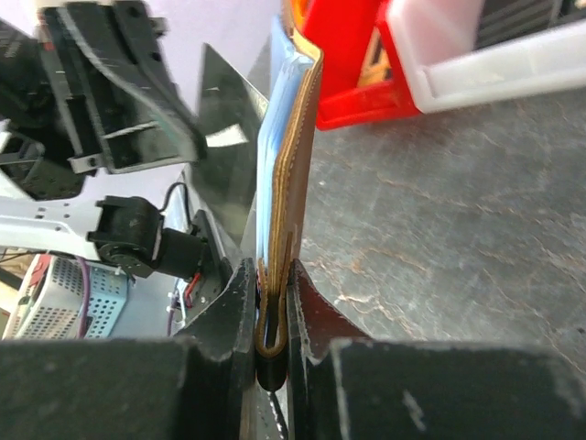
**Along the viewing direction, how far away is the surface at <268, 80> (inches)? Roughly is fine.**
Approx. 23 inches.

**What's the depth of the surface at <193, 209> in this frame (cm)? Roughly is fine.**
Approx. 67 centimetres.

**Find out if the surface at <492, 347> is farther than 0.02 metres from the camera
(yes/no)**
Yes.

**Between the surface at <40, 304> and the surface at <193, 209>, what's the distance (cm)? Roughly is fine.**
Approx. 37 centimetres.

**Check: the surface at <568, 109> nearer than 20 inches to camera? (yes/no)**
Yes.

